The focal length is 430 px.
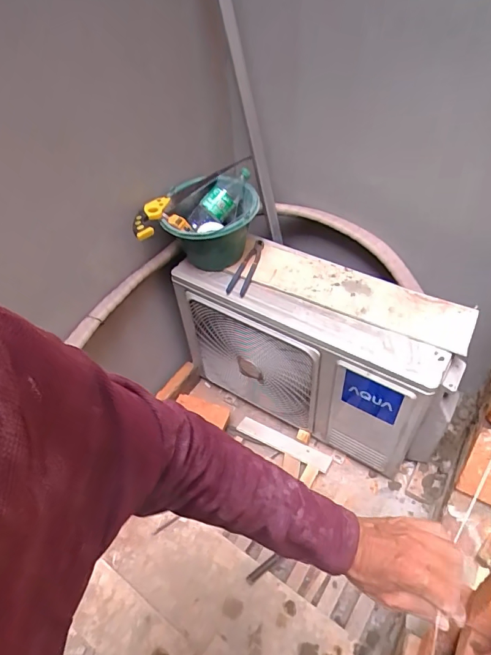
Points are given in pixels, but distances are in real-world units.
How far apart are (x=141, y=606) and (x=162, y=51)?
4.418ft

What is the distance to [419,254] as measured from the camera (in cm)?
136.1

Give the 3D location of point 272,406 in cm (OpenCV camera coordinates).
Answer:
(9.0, 26.5, 144.3)

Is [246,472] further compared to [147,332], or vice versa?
[147,332]

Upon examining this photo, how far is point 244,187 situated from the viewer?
3.635 feet

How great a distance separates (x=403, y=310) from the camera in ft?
3.624

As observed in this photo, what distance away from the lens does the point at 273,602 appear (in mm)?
1108

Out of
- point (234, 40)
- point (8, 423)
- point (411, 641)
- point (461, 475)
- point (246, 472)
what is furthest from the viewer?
point (461, 475)

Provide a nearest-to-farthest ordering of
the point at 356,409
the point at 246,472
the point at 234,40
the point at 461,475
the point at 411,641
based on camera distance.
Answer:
the point at 246,472 < the point at 411,641 < the point at 234,40 < the point at 461,475 < the point at 356,409

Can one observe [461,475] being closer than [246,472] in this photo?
No

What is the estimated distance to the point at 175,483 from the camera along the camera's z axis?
360 millimetres

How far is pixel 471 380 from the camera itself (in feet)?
4.962

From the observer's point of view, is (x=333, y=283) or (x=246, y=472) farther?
(x=333, y=283)

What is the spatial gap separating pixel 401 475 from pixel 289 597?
511mm

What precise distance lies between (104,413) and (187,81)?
99.5 centimetres

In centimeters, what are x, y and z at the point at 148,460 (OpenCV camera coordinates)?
(-7.0, 9.5, 30.9)

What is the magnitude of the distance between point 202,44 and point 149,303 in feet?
2.111

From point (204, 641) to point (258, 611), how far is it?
0.147 metres

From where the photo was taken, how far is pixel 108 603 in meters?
1.081

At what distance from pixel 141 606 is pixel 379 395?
31.90 inches

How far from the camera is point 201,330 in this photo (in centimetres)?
135.0

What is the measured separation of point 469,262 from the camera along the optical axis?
4.258 feet

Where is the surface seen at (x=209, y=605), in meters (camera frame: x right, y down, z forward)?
(-0.091, 0.706, 1.091)
